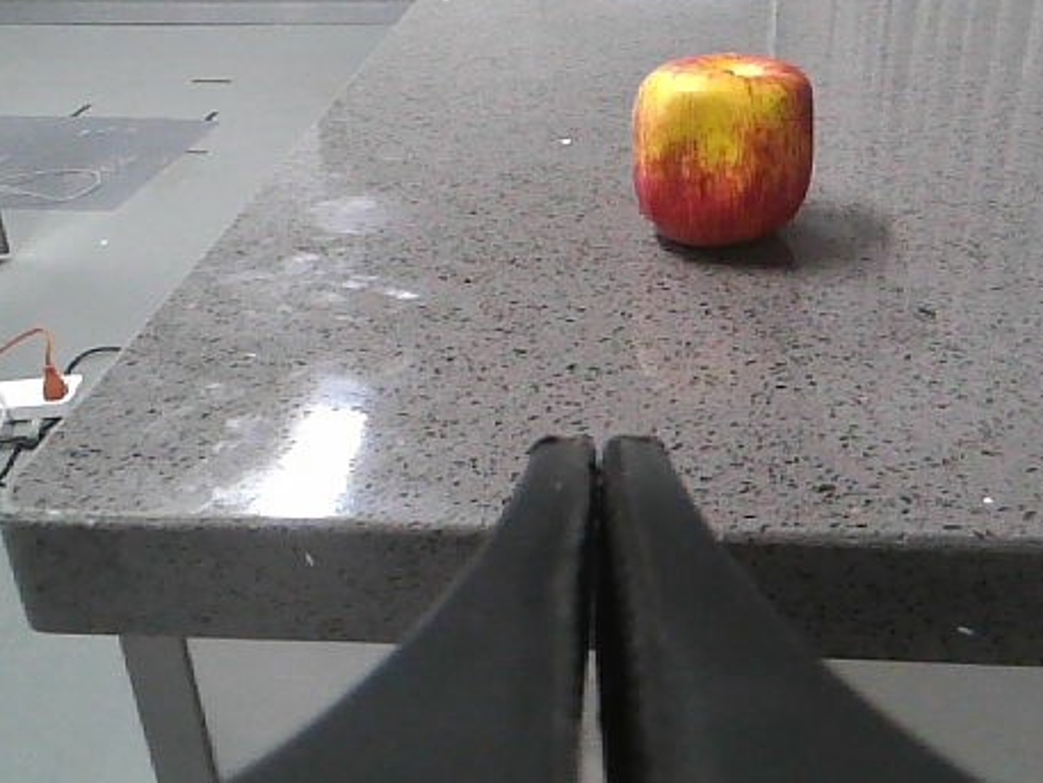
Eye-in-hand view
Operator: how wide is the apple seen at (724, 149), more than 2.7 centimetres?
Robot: yes
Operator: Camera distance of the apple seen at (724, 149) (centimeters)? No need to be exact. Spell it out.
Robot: thirty-nine centimetres
